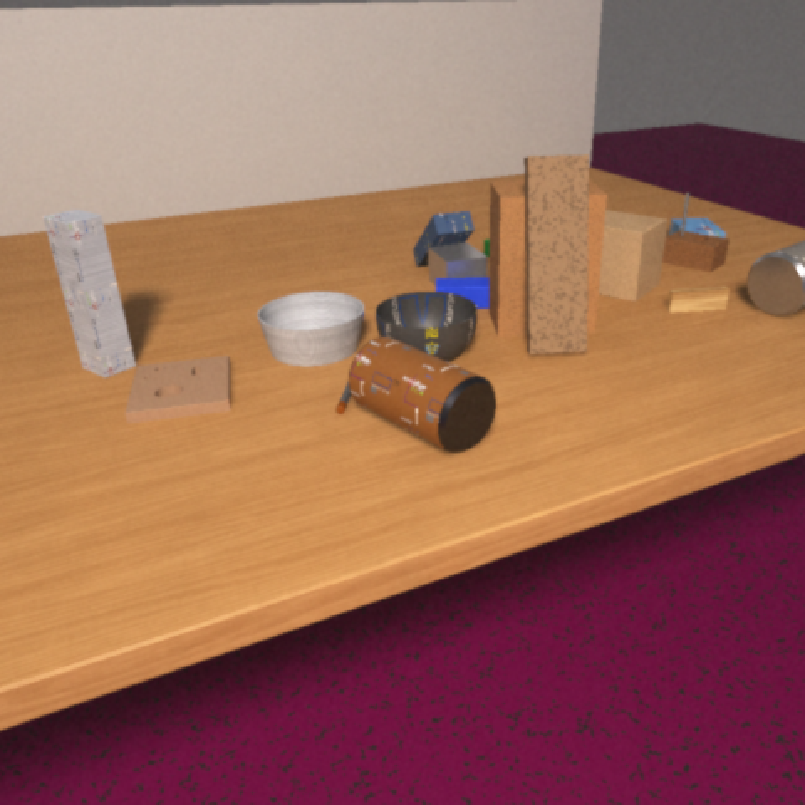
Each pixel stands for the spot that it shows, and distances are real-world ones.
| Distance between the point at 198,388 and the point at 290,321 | 16.3 cm |
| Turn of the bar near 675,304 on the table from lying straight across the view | 4 deg |
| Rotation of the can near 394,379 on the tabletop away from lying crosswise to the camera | 49 deg |
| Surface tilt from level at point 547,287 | 75 deg |
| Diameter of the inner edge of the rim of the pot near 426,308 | 10.3 cm |
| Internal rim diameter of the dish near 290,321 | 10.7 cm |
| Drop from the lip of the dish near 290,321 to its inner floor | 4.0 cm |
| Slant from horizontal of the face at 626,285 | 90 deg |
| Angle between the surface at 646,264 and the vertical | 1 deg |
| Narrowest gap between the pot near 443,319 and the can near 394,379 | 4.6 cm |
